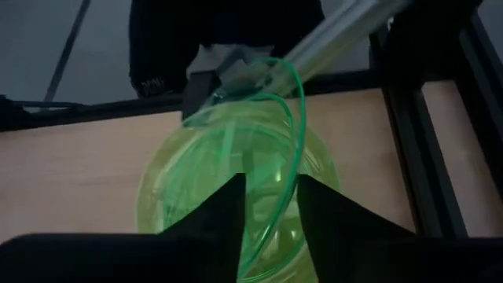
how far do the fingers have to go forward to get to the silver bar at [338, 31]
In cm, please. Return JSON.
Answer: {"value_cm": 7.4}
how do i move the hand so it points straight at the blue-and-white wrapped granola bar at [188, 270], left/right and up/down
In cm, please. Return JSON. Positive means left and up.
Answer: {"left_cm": null, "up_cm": null}
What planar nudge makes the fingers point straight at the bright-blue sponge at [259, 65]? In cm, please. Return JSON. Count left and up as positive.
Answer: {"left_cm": null, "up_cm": null}
